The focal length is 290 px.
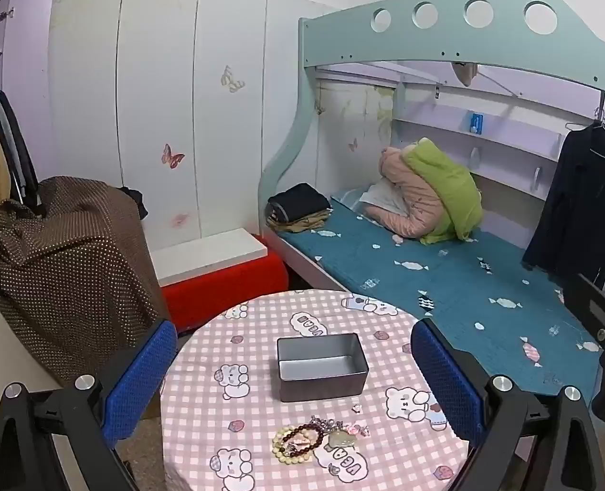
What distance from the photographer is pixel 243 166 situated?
1586 mm

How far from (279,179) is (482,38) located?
1.337 metres

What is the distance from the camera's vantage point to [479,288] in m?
1.167

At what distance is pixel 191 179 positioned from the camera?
1.446 metres

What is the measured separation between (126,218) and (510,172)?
2.000 meters

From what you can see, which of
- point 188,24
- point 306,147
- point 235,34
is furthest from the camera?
point 306,147

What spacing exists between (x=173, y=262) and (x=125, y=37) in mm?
1164

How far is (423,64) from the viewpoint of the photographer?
5.529 ft

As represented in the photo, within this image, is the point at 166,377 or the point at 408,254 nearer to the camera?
the point at 166,377

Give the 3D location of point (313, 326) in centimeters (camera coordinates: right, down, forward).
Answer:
(2.5, 17.2, 61.2)

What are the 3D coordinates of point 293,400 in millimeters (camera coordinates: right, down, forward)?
(-13, 257, 440)

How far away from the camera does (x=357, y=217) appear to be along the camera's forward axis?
1.829m

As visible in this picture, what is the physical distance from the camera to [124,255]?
711mm

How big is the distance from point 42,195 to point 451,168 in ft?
6.910

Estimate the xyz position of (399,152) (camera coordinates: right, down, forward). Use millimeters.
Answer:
(569, -538, 1594)

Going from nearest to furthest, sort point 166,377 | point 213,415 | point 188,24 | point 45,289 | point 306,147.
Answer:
point 213,415 → point 166,377 → point 45,289 → point 188,24 → point 306,147

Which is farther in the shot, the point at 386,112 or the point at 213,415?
the point at 386,112

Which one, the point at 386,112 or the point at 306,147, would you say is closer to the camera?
the point at 306,147

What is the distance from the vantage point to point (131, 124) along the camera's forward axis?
1145mm

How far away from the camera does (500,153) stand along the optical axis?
1.464 meters

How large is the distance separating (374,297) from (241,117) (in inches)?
44.42

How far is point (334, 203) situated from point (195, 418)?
1.756 meters

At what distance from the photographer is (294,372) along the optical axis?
1.627ft
